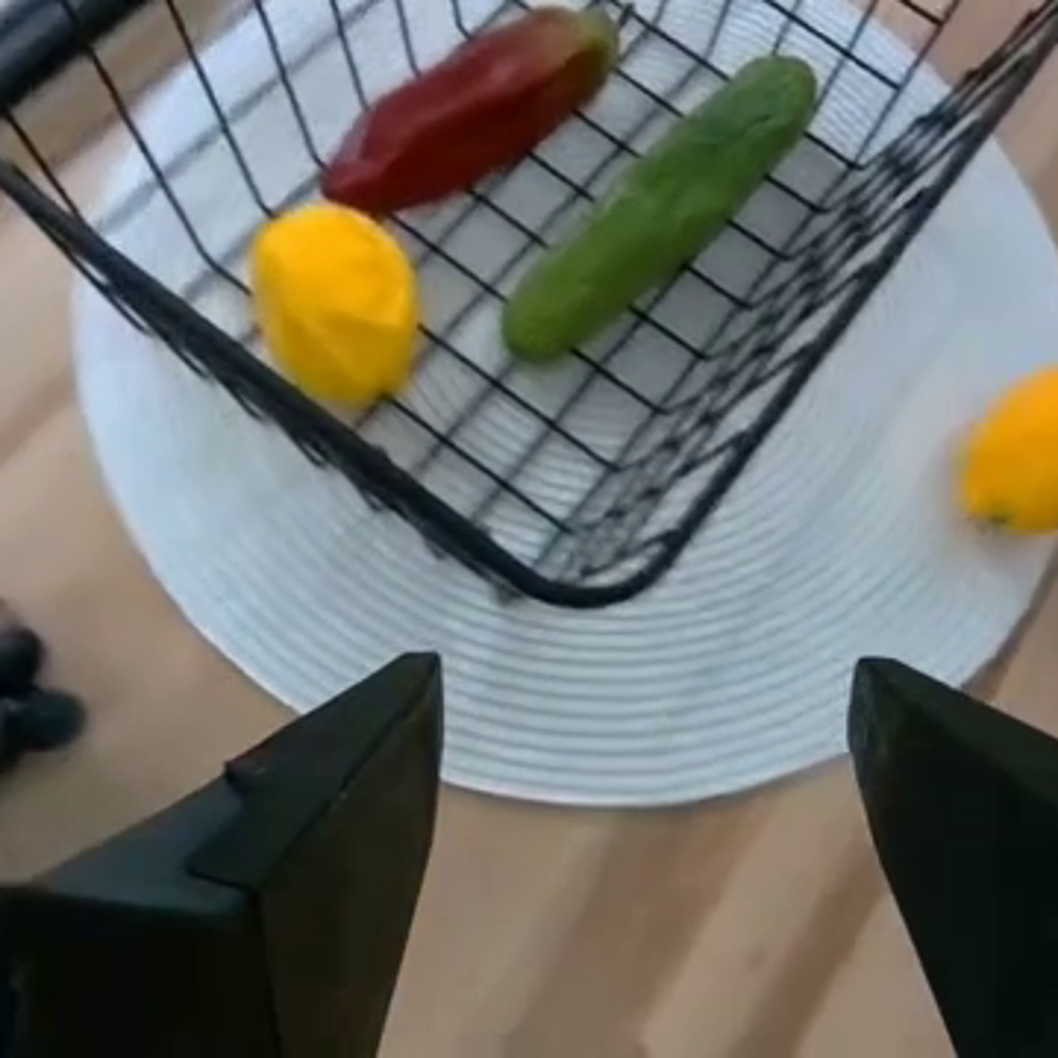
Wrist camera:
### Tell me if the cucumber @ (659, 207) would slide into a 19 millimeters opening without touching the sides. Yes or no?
No

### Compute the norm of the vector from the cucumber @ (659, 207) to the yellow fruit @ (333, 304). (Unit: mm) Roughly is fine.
116 millimeters

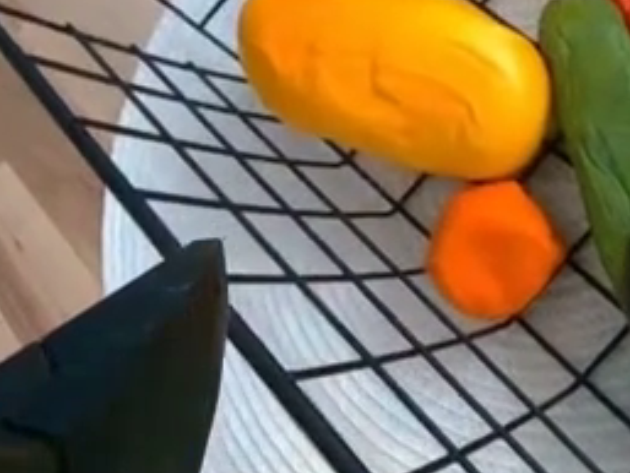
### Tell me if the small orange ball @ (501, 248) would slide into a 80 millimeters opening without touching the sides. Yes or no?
Yes

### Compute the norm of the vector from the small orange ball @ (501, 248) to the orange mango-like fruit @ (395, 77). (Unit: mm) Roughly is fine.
61 millimeters

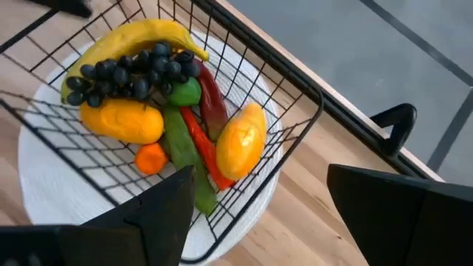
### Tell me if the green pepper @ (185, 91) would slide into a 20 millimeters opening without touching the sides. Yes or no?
No

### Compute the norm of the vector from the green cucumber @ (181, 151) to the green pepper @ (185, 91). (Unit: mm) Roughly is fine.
78 millimeters

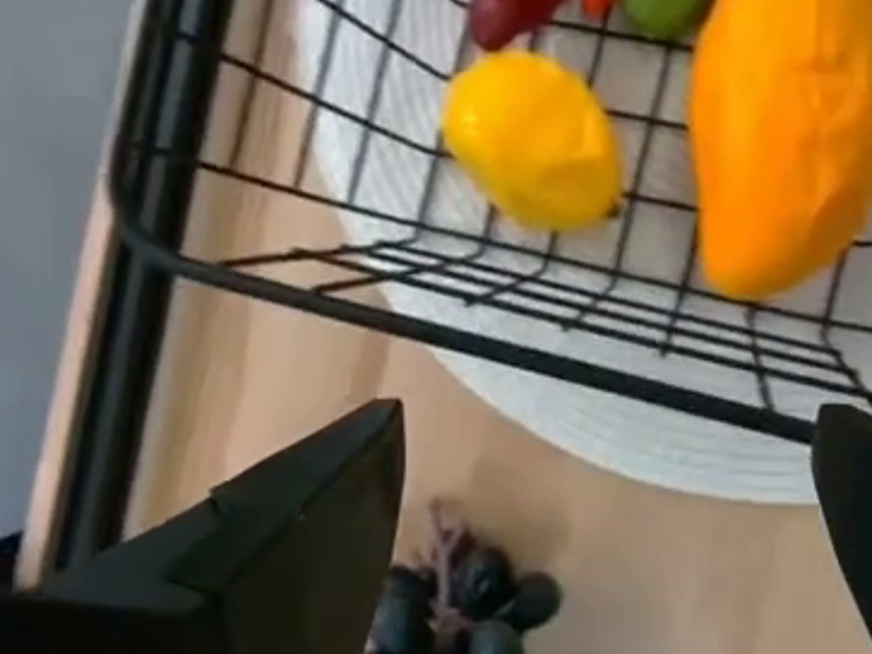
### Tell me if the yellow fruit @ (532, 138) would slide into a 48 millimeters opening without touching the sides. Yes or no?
No

